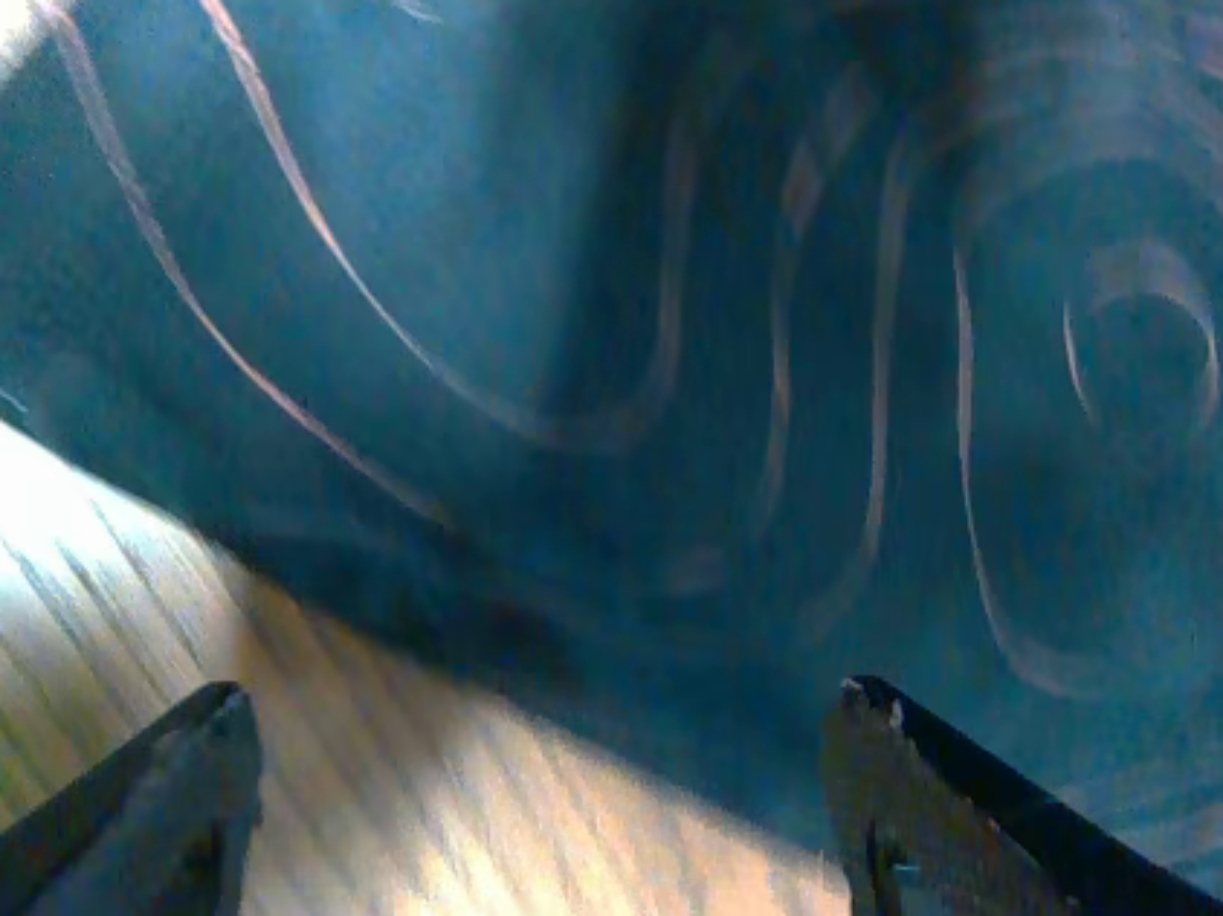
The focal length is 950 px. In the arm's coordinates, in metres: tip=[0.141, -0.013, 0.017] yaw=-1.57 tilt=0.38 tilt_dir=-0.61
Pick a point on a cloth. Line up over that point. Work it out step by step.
Cloth: at (746, 279)
Where the gripper would land: (484, 622)
Gap right in the picture ≈ 0.035 m
Gap up in the picture ≈ 0.045 m
Picture right, in the arm's axes = (cos(yaw), sin(yaw)) = (cos(-1.57), sin(-1.57)) = (0.001, -1.000)
Picture up, in the arm's axes = (-sin(yaw), cos(yaw)) = (1.000, 0.001)
Move = gap right × picture right + gap up × picture up = 0.035 × (0.001, -1.000) + 0.045 × (1.000, 0.001) = (0.045, -0.035) m
Goal = tip + move = (0.141, -0.013) + (0.045, -0.035) = (0.186, -0.048) m
Length of the move = √(0.045² + (-0.035)²) = 0.057 m
Lined up before the move (within 0.02 m)? 0.057 ≥ 0.02, so no
